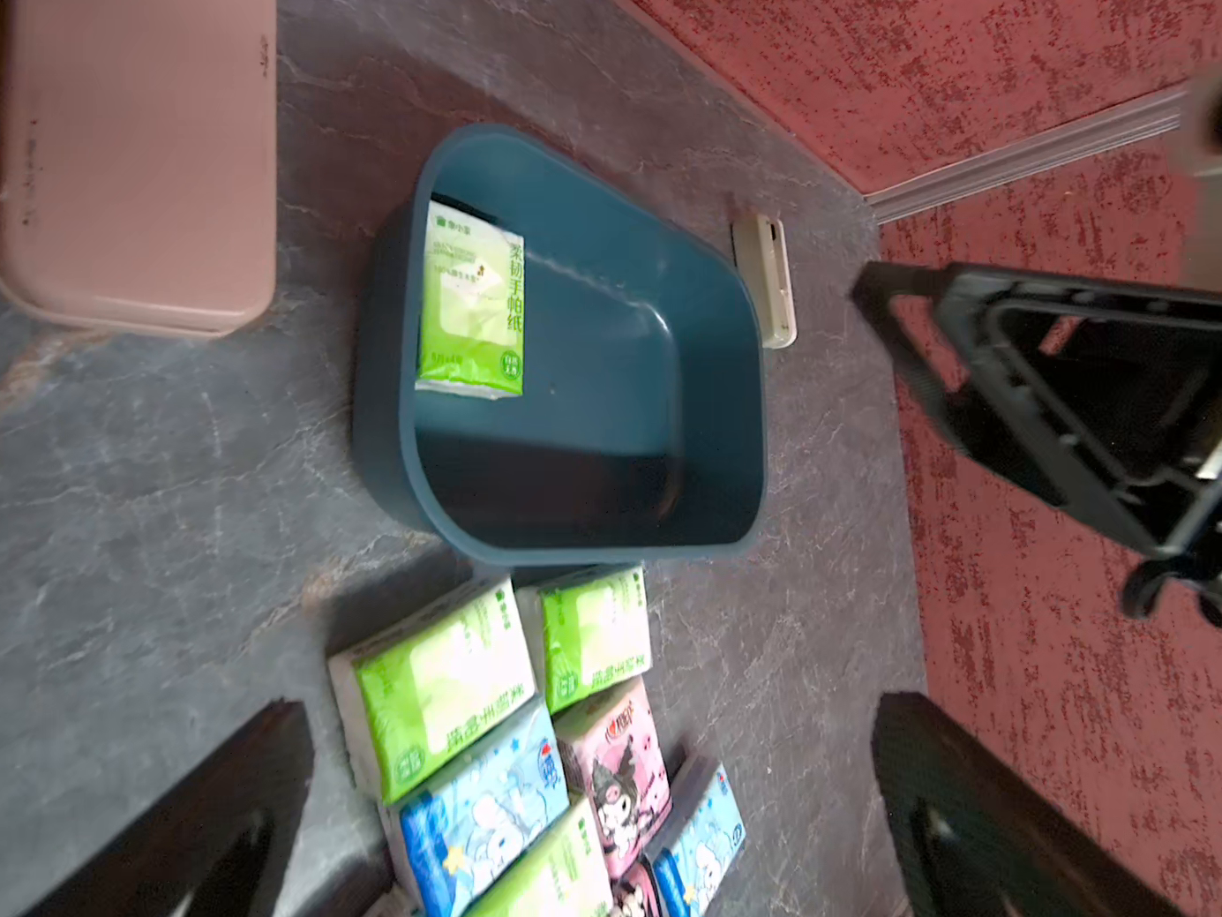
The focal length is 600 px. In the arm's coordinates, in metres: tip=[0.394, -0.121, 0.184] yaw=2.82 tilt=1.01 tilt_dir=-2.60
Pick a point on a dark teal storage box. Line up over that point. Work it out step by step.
Dark teal storage box: at (603, 469)
Going straight down, the gripper lands at: (246, 623)
Gap right in the picture ≈ 0.180 m
Gap up in the picture ≈ 0.064 m
Picture right, in the arm's axes = (cos(yaw), sin(yaw)) = (cos(2.82), sin(2.82)) = (-0.949, 0.316)
Picture up, in the arm's axes = (-sin(yaw), cos(yaw)) = (-0.316, -0.949)
Move = gap right × picture right + gap up × picture up = 0.180 × (-0.949, 0.316) + 0.064 × (-0.316, -0.949) = (-0.191, -0.004) m
New position = tip + move = (0.394, -0.121) + (-0.191, -0.004) = (0.203, -0.125) m
Length of the move = √((-0.191)² + (-0.004)²) = 0.191 m
Lined up to begin with (within 0.02 m)? 0.191 ≥ 0.02, so no
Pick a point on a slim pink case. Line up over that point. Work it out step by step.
Slim pink case: at (133, 229)
Going straight down, the gripper lands at: (246, 623)
Gap right in the picture ≈ -0.052 m
Gap up in the picture ≈ 0.112 m
Picture right, in the arm's axes = (cos(yaw), sin(yaw)) = (cos(2.82), sin(2.82)) = (-0.949, 0.316)
Picture up, in the arm's axes = (-sin(yaw), cos(yaw)) = (-0.316, -0.949)
Move = gap right × picture right + gap up × picture up = -0.052 × (-0.949, 0.316) + 0.112 × (-0.316, -0.949) = (0.014, -0.123) m
New position = tip + move = (0.394, -0.121) + (0.014, -0.123) = (0.408, -0.244) m
Length of the move = √(0.014² + (-0.123)²) = 0.124 m
Lined up to begin with (within 0.02 m)? 0.124 ≥ 0.02, so no
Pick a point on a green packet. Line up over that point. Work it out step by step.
Green packet: at (474, 255)
Going straight down, the gripper lands at: (246, 623)
Gap right in the picture ≈ 0.065 m
Gap up in the picture ≈ 0.142 m
Picture right, in the arm's axes = (cos(yaw), sin(yaw)) = (cos(2.82), sin(2.82)) = (-0.949, 0.316)
Picture up, in the arm's axes = (-sin(yaw), cos(yaw)) = (-0.316, -0.949)
Move = gap right × picture right + gap up × picture up = 0.065 × (-0.949, 0.316) + 0.142 × (-0.316, -0.949) = (-0.107, -0.114) m
New position = tip + move = (0.394, -0.121) + (-0.107, -0.114) = (0.287, -0.235) m
Length of the move = √((-0.107)² + (-0.114)²) = 0.156 m
Lined up to begin with (within 0.02 m)? 0.156 ≥ 0.02, so no
